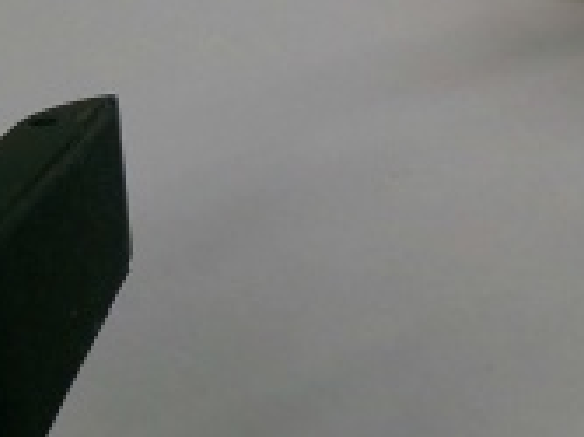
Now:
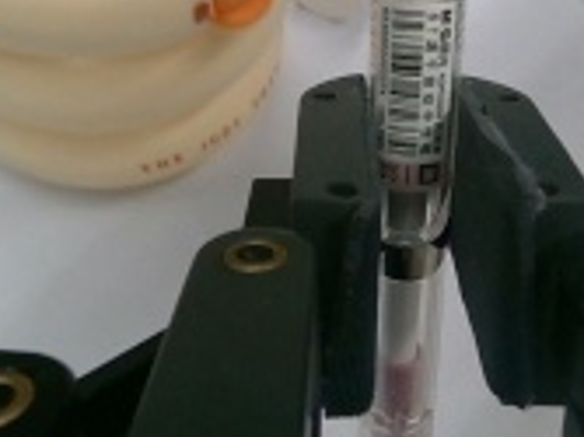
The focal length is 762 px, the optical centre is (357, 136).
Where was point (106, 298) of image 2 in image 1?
[562, 60]
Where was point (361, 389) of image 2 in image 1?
on the gripper
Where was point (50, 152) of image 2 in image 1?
out of view
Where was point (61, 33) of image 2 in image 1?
out of view
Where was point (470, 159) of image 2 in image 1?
on the gripper
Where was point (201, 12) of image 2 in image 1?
out of view
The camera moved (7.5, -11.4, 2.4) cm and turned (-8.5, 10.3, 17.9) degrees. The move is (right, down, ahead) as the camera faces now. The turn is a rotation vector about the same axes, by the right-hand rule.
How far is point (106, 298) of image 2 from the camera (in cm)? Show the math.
Match in image 1: (562, 60)
Lens distortion: small
Without the rotation = (562, 60) rotated by (8.5, -10.3, -17.9) degrees = (376, -90)
Parallax in y = -90 - 298 = -388 px
Pixels from centre = -90 - 136 = -226 px
Depth = (focal length * move down - pixels from centre * move ahead) / parallax = (762 * (-11.4) - (-226) * 2.4) / (-388) = (-8686.8 - (-542.4)) / (-388) = -8144.4 / (-388) = 21.0 cm
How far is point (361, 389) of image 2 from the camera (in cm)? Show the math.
Match in image 1: it moves with the camera, so can't triangulate
Depth ≈ 8.4 cm
